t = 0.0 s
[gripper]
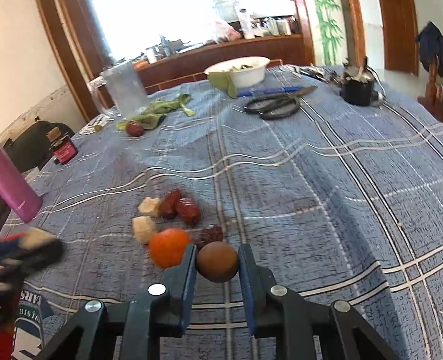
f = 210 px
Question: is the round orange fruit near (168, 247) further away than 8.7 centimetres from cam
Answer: yep

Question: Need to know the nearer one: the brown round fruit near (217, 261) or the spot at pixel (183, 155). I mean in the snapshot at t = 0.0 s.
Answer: The nearer one is the brown round fruit near (217, 261).

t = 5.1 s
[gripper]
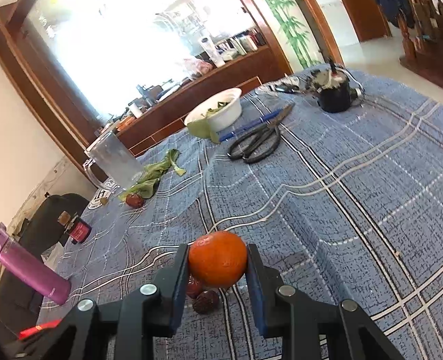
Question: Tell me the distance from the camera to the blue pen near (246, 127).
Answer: The depth is 39.8 centimetres.

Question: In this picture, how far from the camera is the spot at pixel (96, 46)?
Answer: Estimated at 101.8 centimetres.

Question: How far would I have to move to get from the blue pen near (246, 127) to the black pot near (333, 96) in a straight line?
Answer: My estimate is 17.8 centimetres.

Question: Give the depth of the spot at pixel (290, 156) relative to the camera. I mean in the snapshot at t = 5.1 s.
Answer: 27.1 centimetres, roughly.

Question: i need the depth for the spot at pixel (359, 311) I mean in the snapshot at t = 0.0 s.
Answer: 9.2 centimetres.

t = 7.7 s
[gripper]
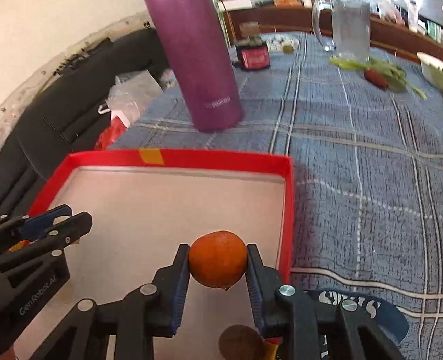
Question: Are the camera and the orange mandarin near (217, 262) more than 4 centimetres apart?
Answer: yep

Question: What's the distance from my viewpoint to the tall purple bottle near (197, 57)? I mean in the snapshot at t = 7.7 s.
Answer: Somewhere near 17.8 centimetres.

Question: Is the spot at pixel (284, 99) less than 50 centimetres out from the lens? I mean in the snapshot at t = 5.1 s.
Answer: yep

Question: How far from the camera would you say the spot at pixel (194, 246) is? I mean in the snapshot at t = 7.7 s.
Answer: Somewhere near 10.6 centimetres.

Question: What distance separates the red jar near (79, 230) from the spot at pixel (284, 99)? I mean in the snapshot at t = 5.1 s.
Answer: I'd say 57.8 centimetres.

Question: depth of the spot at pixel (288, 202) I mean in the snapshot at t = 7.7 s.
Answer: Looks like 13.6 centimetres.

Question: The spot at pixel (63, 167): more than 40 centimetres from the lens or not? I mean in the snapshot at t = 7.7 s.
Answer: nope

